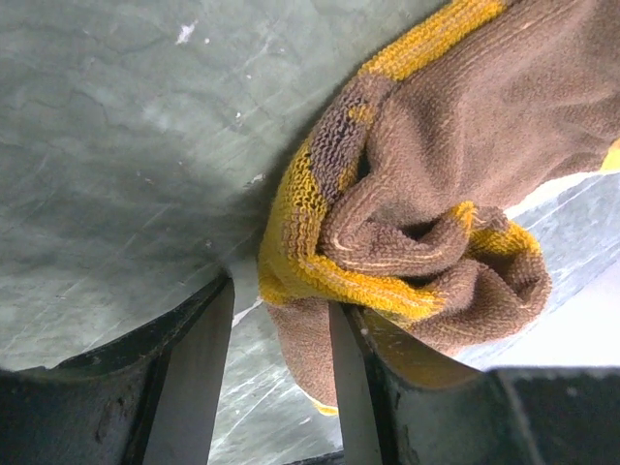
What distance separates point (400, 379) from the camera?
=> about 6.3 cm
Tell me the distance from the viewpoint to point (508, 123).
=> about 14.8 cm
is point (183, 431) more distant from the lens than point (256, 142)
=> no
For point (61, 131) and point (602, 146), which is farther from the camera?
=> point (602, 146)
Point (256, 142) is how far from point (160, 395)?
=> about 6.9 cm
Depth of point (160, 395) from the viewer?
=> about 7.0 cm
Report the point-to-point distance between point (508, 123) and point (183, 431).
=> about 13.9 cm
